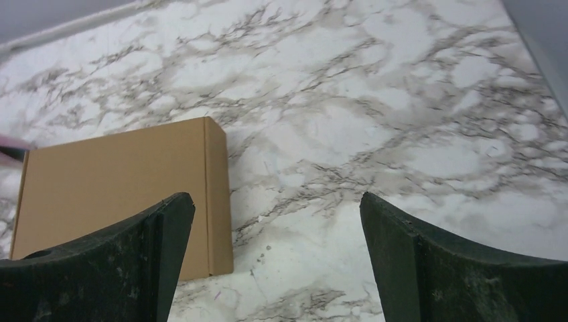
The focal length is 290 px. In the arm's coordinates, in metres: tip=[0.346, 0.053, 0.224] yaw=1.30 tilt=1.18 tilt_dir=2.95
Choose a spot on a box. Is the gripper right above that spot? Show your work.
Box: at (95, 179)
Where the gripper would land: (316, 230)
Offset right in the image: about -0.260 m
Offset up in the image: about 0.061 m
Image right, in the arm's axes = (cos(yaw), sin(yaw)) = (cos(1.30), sin(1.30)) = (0.267, 0.964)
Image up, in the arm's axes = (-sin(yaw), cos(yaw)) = (-0.964, 0.267)
Move = offset right * image right + offset up * image up = -0.260 * (0.267, 0.964) + 0.061 * (-0.964, 0.267) = (-0.128, -0.234) m
Goal = tip + move = (0.346, 0.053) + (-0.128, -0.234) = (0.218, -0.181) m
Length of the move = sqrt((-0.128)^2 + (-0.234)^2) = 0.267 m
Lined up (within 0.02 m)? 0.267 >= 0.02, so no
